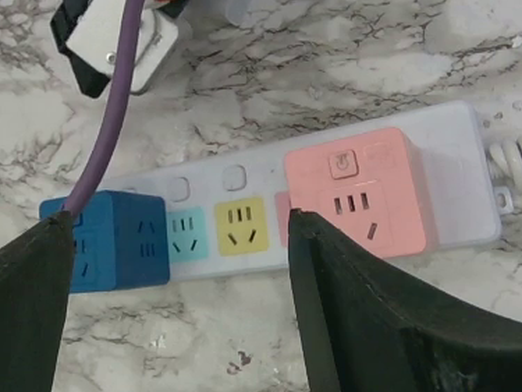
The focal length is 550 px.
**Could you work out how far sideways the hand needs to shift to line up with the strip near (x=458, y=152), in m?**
right: 0.143

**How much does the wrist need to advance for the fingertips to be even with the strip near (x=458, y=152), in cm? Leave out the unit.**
10.8

